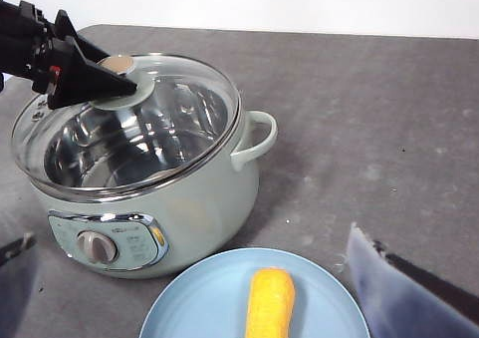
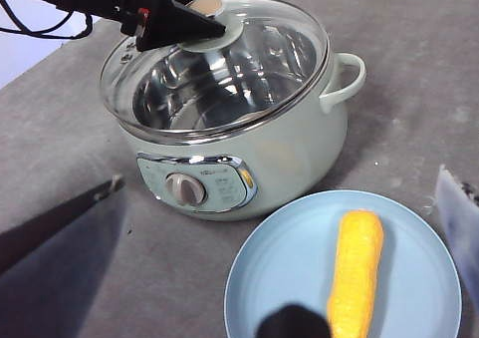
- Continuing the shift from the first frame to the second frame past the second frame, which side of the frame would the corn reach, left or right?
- Right.
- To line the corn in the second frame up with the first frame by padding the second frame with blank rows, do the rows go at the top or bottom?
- Top.
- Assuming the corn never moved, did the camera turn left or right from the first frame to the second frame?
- Left.
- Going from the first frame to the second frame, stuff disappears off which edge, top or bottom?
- Top.
